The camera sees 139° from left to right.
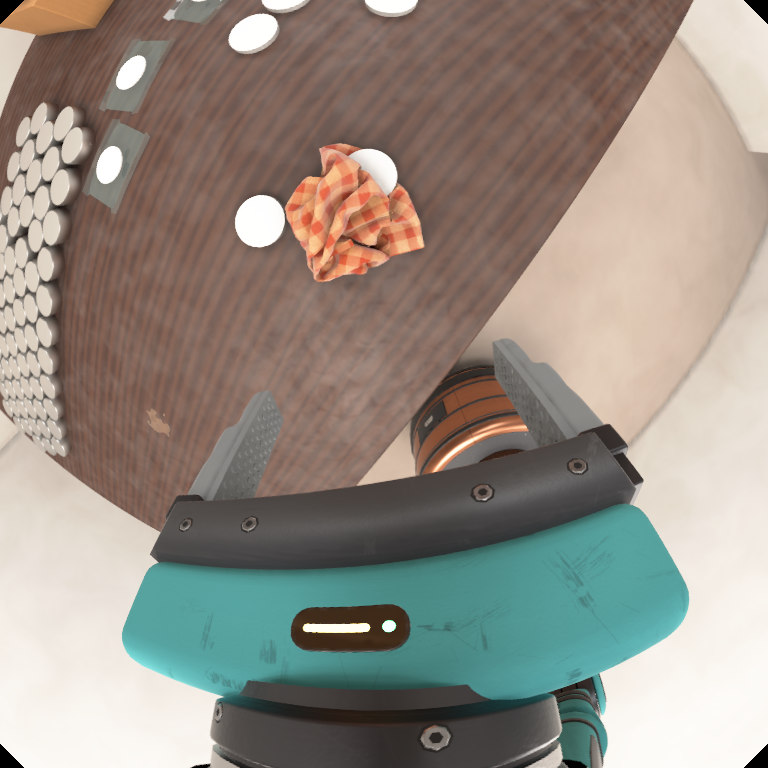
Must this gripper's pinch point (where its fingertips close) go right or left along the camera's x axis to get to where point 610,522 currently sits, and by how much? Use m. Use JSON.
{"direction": "right", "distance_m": 0.040}

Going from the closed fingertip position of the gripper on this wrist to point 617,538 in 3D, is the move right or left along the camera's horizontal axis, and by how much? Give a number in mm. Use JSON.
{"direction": "right", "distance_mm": 40}

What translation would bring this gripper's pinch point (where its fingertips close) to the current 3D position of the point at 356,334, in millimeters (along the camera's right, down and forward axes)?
(-37, -68, 281)

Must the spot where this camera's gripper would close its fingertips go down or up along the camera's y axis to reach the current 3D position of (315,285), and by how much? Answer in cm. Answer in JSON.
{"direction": "up", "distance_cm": 12.9}

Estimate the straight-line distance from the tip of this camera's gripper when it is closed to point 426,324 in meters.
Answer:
0.292

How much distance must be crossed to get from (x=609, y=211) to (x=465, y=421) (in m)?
1.067

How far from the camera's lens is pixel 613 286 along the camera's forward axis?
1.096m

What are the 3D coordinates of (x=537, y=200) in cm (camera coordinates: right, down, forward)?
(20.4, -24.4, 33.8)

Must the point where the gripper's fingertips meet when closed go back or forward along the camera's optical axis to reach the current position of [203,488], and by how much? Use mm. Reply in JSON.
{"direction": "back", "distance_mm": 58}

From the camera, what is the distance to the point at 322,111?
0.927ft

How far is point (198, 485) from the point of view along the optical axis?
97 mm

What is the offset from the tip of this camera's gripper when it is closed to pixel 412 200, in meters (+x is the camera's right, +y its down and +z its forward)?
(0.036, -0.226, 0.193)

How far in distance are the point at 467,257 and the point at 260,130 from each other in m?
0.321

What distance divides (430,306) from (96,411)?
0.723m

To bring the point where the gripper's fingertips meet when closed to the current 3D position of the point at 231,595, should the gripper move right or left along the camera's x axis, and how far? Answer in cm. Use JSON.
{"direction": "left", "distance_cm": 2.7}

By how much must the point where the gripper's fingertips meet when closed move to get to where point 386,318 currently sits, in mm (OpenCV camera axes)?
(5, -88, 270)

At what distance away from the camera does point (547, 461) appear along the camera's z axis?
5.8 centimetres

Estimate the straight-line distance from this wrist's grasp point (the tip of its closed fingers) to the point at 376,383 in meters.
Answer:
0.319

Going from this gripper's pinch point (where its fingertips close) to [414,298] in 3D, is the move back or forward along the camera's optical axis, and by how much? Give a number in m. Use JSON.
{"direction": "forward", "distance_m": 0.256}

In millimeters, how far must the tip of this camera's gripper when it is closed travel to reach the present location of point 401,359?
303
